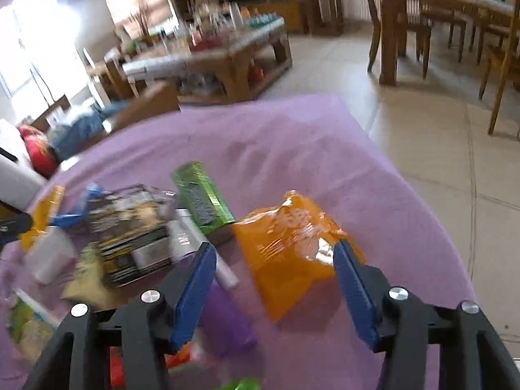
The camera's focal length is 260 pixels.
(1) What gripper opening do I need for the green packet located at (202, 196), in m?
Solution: 0.027 m
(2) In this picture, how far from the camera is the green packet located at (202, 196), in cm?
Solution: 17.6 cm
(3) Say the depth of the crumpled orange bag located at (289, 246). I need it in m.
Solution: 0.126 m
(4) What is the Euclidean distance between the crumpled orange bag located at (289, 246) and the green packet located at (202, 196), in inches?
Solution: 3.2 in
